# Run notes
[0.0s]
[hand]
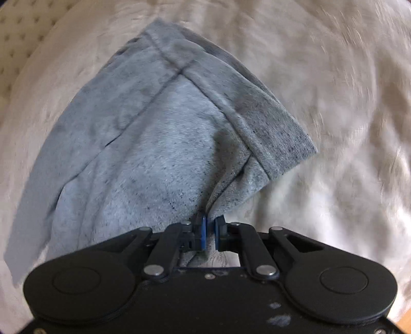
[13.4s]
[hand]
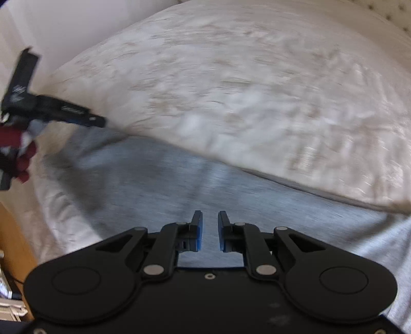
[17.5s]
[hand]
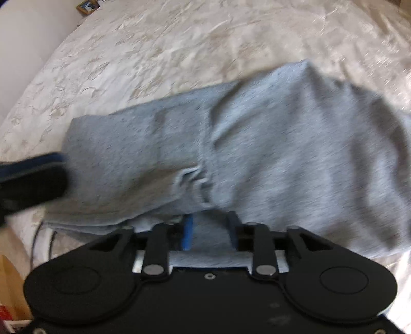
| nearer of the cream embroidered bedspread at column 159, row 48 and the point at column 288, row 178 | point at column 288, row 178 |
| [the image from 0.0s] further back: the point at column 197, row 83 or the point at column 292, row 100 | point at column 197, row 83 |
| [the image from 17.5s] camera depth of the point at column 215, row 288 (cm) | 5 |
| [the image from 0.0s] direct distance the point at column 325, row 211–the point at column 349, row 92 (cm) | 12 |
